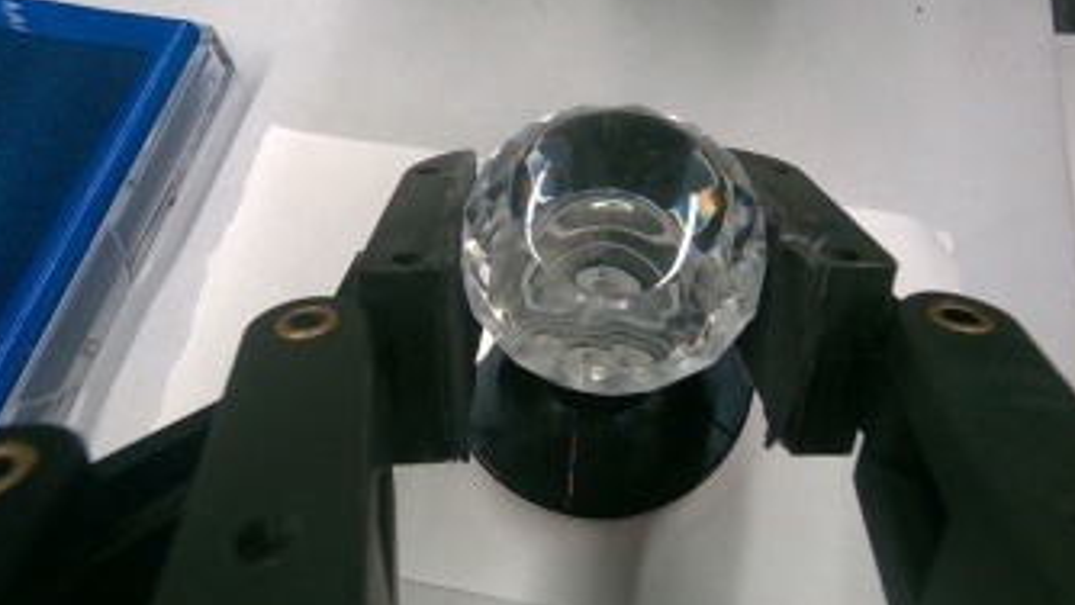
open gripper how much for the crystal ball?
Around 37 mm.
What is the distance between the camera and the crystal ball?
Around 82 mm.
